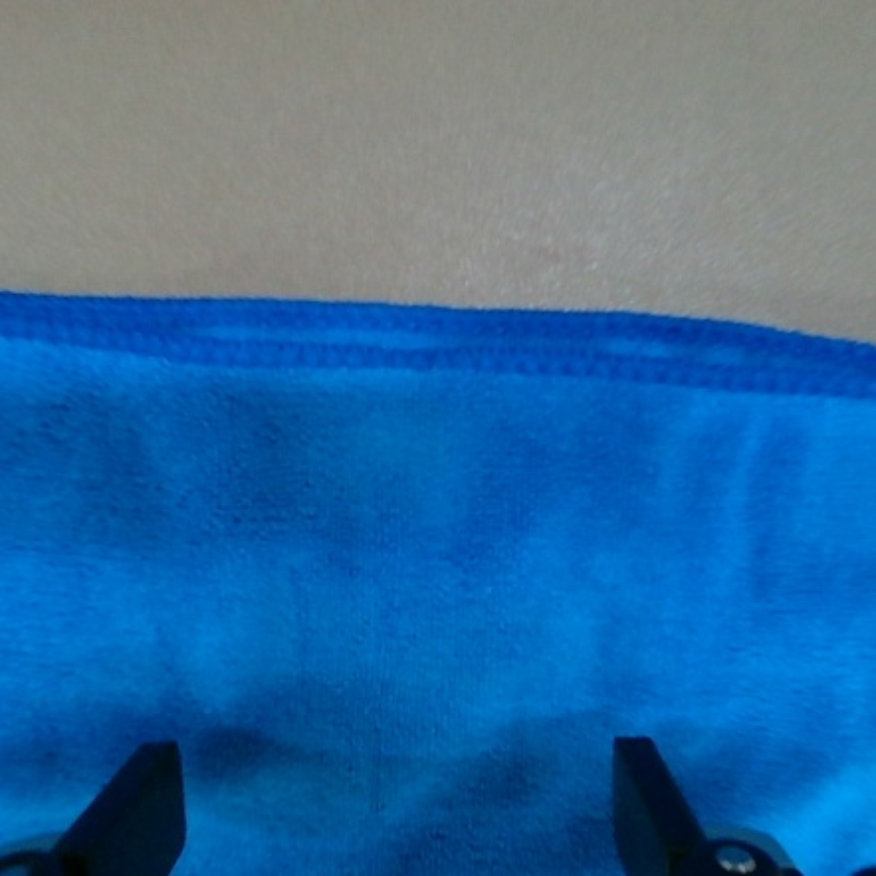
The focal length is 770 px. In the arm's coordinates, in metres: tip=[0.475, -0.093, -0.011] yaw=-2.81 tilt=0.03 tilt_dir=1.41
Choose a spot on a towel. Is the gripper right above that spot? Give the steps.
Towel: at (389, 555)
Spot straight below the gripper: (398, 757)
Error right in the picture ≈ 0.000 m
Error up in the picture ≈ 0.046 m
Picture right, in the arm's axes = (cos(yaw), sin(yaw)) = (cos(-2.81), sin(-2.81)) = (-0.946, -0.326)
Picture up, in the arm's axes = (-sin(yaw), cos(yaw)) = (0.326, -0.946)
Move = error right × picture right + error up × picture up = 0.000 × (-0.946, -0.326) + 0.046 × (0.326, -0.946) = (0.015, -0.044) m
New position = tip + move = (0.475, -0.093) + (0.015, -0.044) = (0.490, -0.137) m
Length of the move = √(0.015² + (-0.044)²) = 0.046 m
Lined up (within 0.02 m)? 0.046 ≥ 0.02, so no
